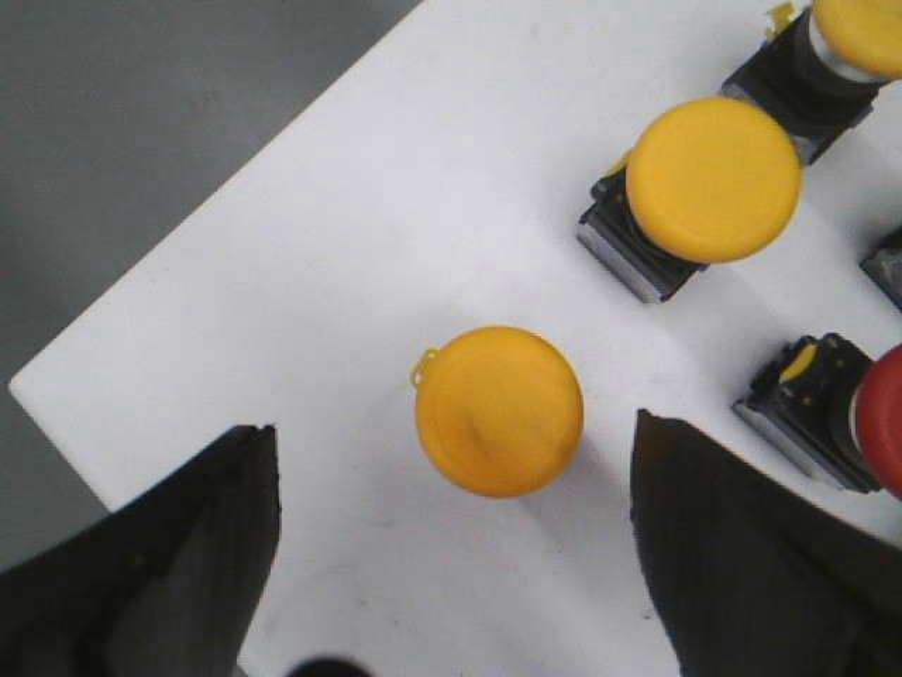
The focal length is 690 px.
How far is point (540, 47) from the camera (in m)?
0.244
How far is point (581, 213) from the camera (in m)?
0.238
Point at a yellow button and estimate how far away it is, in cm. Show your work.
Location: (712, 169)
Edge pixels: (627, 180), (801, 180)
Size in pixels = 801 − 627 = 174 px
True size ≈ 3.9 cm
Depth = focal length × true size ÷ size in pixels = 690 × 3.9 ÷ 174 = 15.5 cm
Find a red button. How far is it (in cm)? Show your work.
Location: (878, 412)
Edge pixels: (878, 360), (878, 480)
Size in pixels = 480 − 360 = 120 px
True size ≈ 2.7 cm
Depth = focal length × true size ÷ size in pixels = 690 × 2.7 ÷ 120 = 15.5 cm
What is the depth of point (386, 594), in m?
0.227
